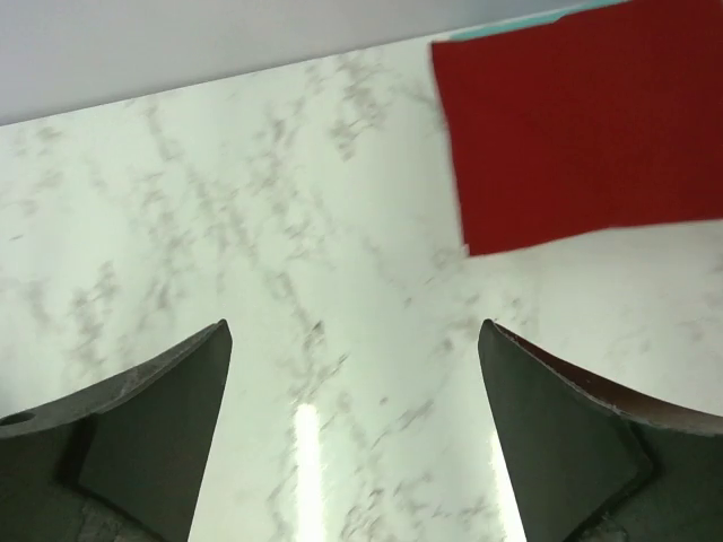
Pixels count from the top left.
Operator: How far apart sideways are the gripper tips and the red cloth @ (585, 115), and in what direction in cm?
Robot: 21.1 cm right
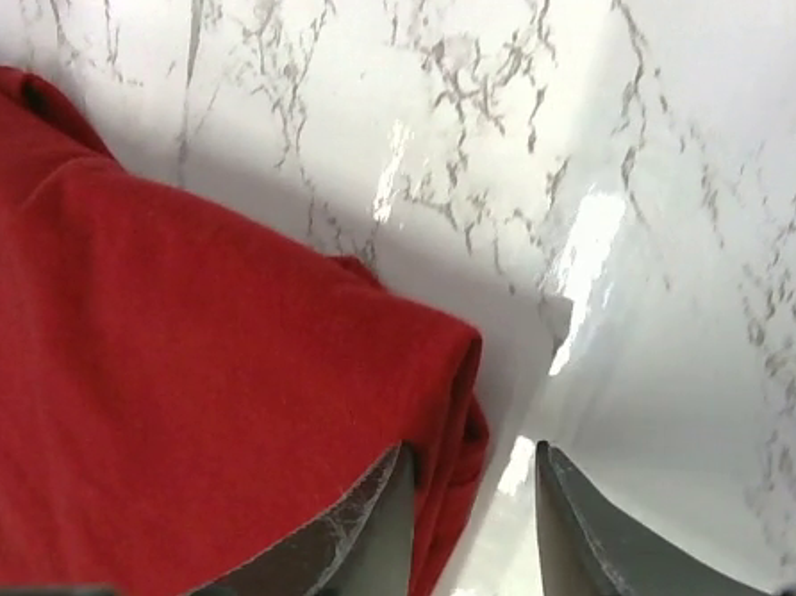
Operator: How far apart sideways are the gripper tips and the red cloth @ (174, 380), and in what direction in cm?
Robot: 7.8 cm left
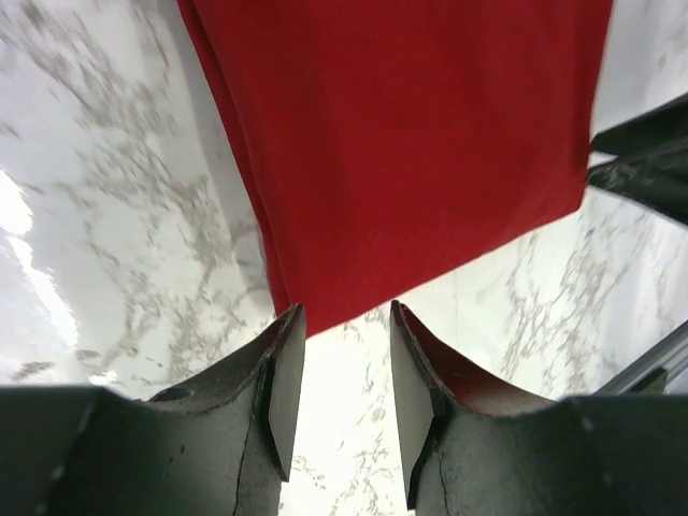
Operator: How far apart sideways are the gripper tips and the red cloth @ (406, 134), and in what direction in cm?
Robot: 3.1 cm right
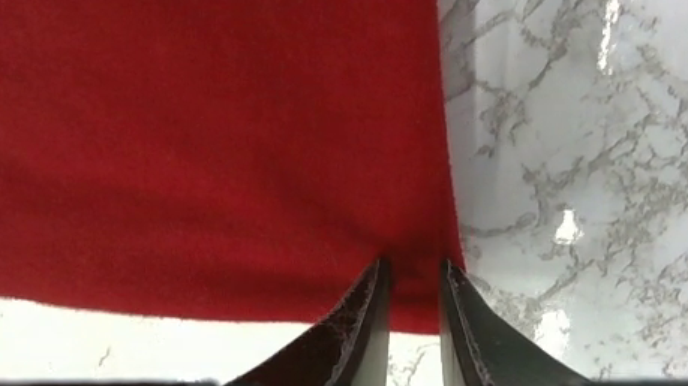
Operator: How far apart sideways are the gripper tips and the red cloth @ (194, 126), and in what direction in cm?
Robot: 5.7 cm left
